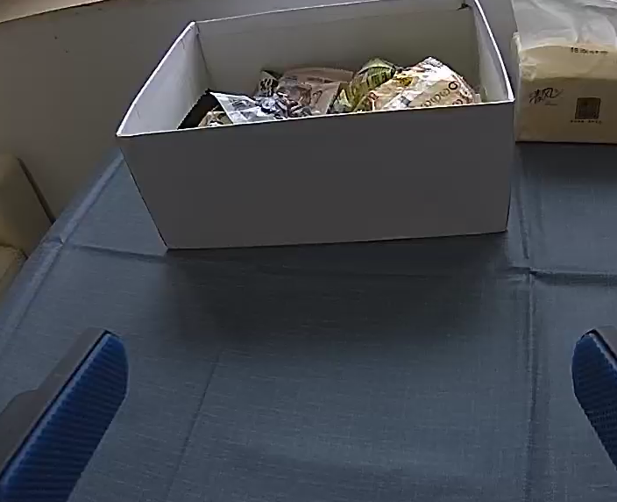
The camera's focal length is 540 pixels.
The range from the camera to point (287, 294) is 40.8 centimetres.
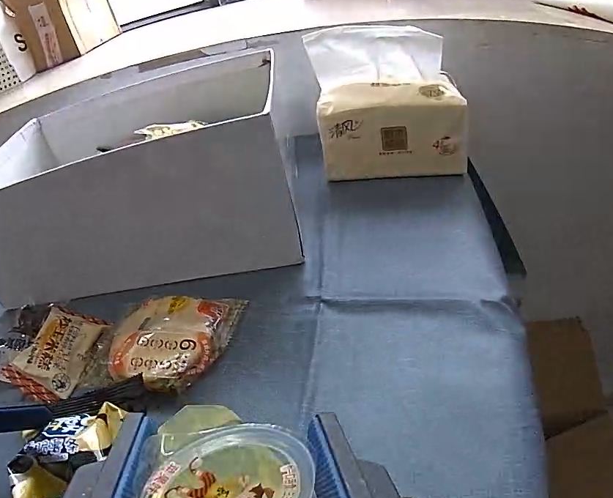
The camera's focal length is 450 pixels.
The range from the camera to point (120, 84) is 51.6 centimetres.
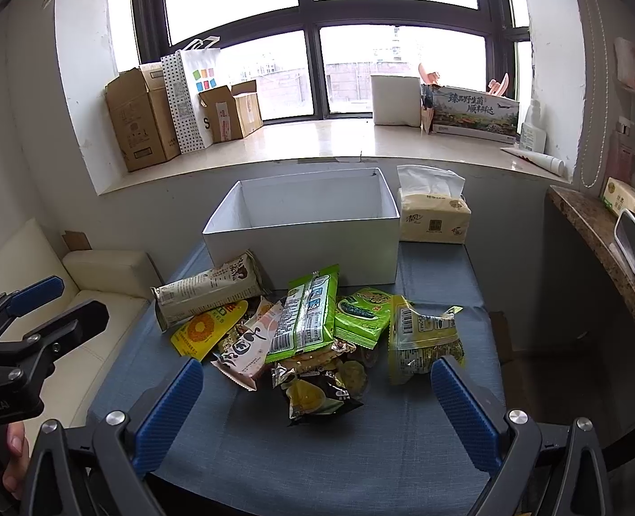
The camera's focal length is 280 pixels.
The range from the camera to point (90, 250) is 94.2 centimetres.
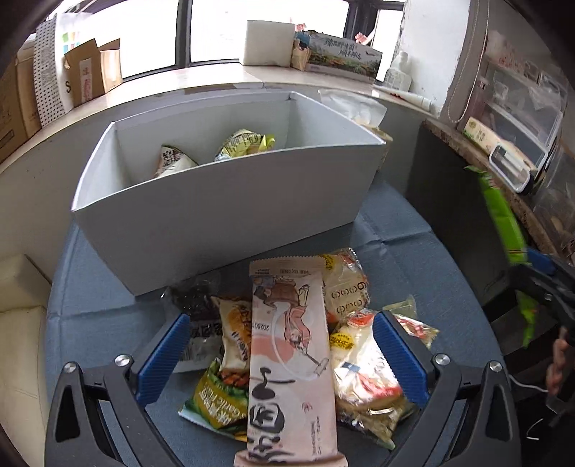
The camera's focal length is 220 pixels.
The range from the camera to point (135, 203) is 12.0 centimetres.
